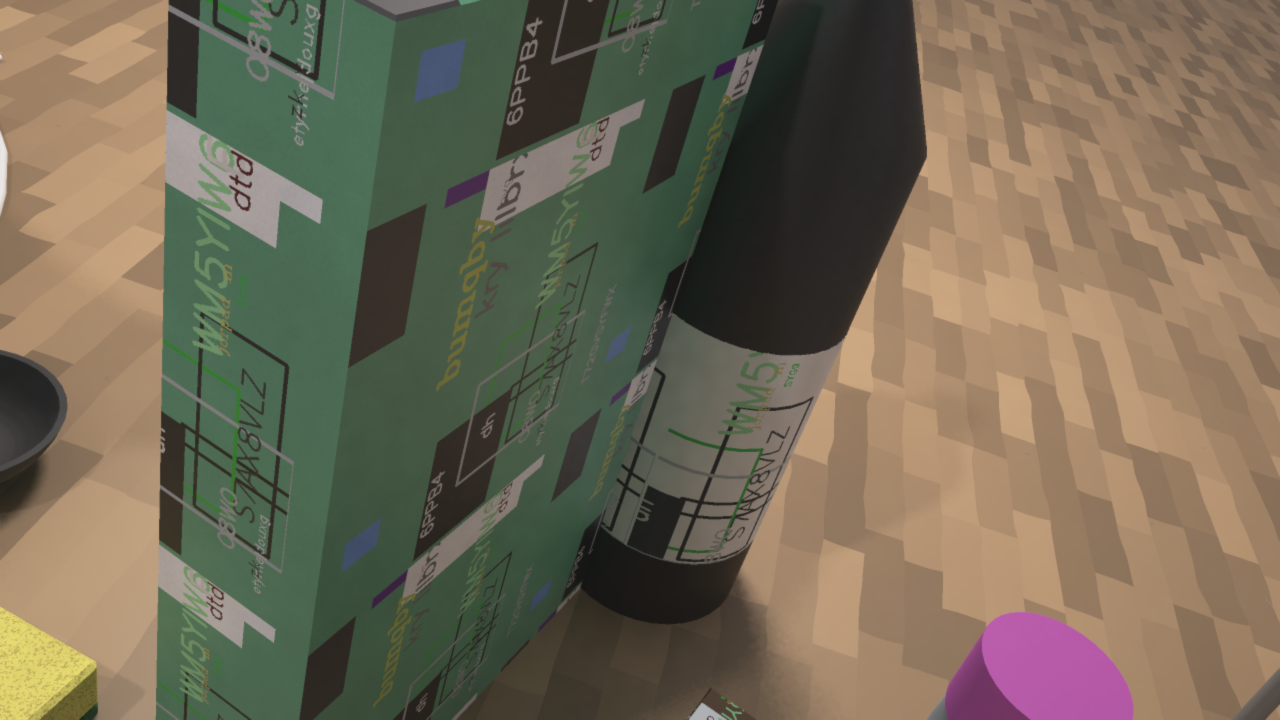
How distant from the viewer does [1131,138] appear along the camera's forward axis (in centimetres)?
125.8

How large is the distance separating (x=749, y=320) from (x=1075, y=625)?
0.29m

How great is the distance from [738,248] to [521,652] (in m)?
0.20

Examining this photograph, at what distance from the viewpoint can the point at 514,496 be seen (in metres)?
0.37

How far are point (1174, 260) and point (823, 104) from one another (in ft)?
2.50

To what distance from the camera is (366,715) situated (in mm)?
348

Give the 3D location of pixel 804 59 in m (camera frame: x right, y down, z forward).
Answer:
(0.054, -0.099, 0.370)

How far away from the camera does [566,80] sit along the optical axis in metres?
0.26

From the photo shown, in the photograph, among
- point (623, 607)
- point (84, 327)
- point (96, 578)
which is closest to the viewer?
point (96, 578)

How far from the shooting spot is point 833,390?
69.4cm

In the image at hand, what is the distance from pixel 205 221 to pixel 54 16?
0.71m

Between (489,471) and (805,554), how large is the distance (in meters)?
0.27

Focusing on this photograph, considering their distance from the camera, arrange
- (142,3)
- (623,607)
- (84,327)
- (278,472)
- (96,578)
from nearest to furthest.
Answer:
1. (278,472)
2. (96,578)
3. (623,607)
4. (84,327)
5. (142,3)

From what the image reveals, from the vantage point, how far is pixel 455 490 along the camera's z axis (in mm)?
320

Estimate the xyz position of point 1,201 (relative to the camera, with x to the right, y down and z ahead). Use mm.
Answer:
(-353, -88, 619)

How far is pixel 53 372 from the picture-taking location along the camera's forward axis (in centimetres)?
53.2

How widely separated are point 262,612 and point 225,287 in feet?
0.31

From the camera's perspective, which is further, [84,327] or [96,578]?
[84,327]

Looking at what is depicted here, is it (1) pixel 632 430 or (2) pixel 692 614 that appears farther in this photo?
(2) pixel 692 614

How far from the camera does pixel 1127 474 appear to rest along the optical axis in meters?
0.70

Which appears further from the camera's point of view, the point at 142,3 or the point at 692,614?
the point at 142,3

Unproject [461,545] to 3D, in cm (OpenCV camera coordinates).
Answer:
(-5.5, 5.7, 34.6)

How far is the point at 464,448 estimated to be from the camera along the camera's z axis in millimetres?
310
